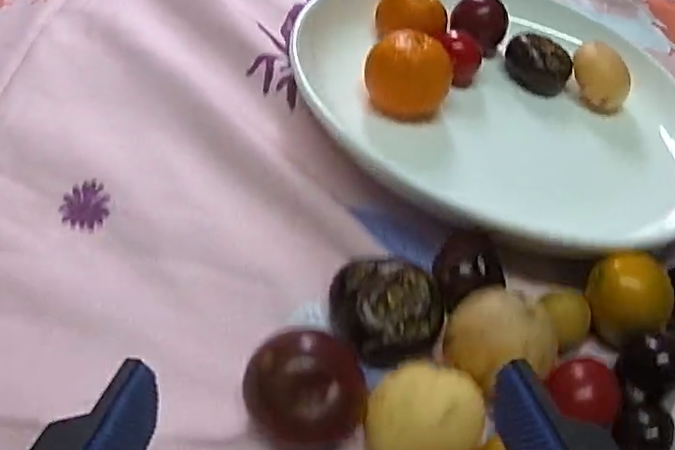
A hand reaching in from which edge of the photo is more likely to knock the white plate at (x=558, y=176), right or left?
right
Which direction of camera yaw, right or left, would bring the white plate at (x=558, y=176) closer to the middle of the image?
right
